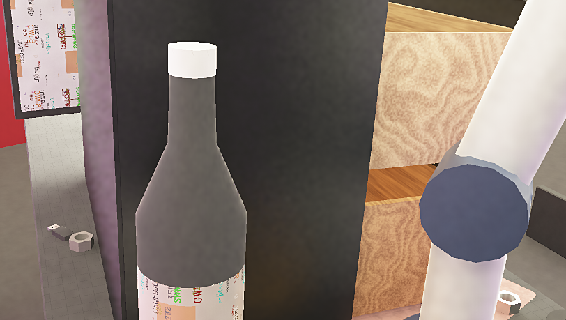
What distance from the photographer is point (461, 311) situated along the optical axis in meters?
0.48

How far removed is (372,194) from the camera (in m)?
0.80

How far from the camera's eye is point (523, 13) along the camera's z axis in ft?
1.36

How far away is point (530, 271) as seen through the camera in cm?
236.6

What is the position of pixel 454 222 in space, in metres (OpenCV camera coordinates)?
(0.131, 0.048, 0.444)

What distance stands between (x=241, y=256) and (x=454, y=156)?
187 millimetres

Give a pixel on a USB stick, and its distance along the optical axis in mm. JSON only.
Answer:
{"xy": [60, 232], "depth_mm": 734}

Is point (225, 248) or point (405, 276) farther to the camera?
point (405, 276)

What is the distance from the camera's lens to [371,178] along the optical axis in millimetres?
797

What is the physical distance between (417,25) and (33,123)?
2.609ft

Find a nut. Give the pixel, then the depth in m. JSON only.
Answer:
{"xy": [508, 302], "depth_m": 0.630}

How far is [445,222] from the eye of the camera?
1.467 feet

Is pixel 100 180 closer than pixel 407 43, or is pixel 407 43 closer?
pixel 407 43

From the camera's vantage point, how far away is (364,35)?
481 mm

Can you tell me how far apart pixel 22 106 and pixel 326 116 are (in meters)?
0.58

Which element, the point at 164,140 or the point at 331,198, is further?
the point at 331,198

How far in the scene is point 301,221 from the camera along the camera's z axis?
0.52 metres

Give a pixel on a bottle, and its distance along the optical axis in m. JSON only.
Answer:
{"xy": [191, 210], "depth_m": 0.370}

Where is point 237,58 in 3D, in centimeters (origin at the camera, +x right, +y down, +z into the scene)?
(-3.5, -7.8, 44.7)

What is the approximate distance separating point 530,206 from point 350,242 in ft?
0.55
